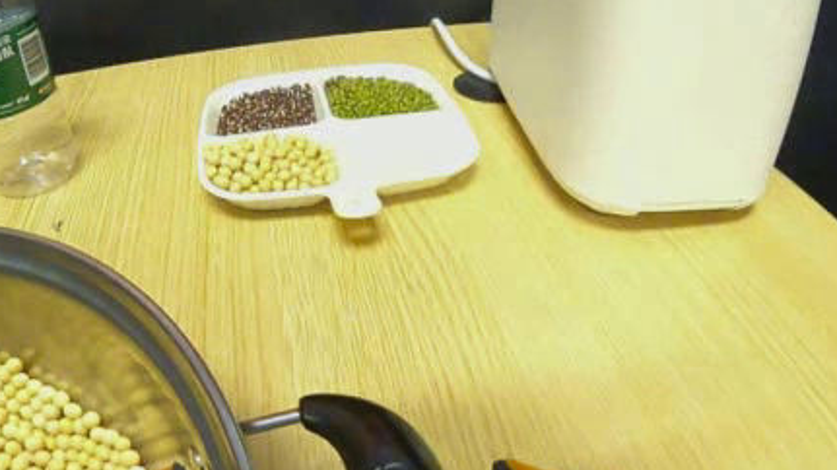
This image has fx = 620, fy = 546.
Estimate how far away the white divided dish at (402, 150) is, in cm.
34.0
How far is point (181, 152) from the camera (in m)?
0.367
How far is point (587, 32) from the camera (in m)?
0.238
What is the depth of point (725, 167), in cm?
24.7
